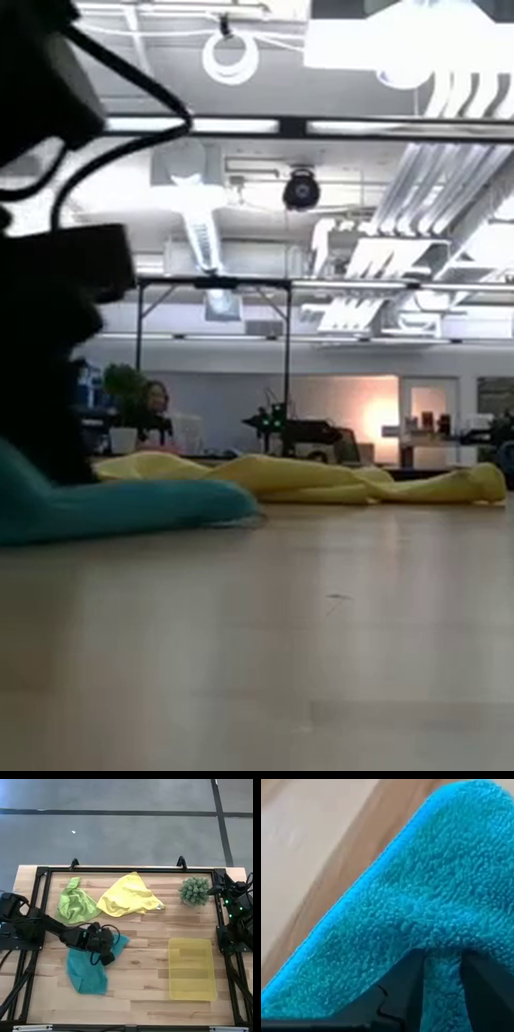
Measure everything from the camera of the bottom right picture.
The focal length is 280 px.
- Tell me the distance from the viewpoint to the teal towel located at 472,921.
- approximately 10.2 centimeters
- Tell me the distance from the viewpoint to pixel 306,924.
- approximately 11.7 centimeters
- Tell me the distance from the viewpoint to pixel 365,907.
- approximately 10.8 centimeters
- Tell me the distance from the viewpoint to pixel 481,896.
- approximately 10.5 centimeters
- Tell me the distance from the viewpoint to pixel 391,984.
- approximately 7.4 centimeters
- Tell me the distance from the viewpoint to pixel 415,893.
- approximately 10.8 centimeters
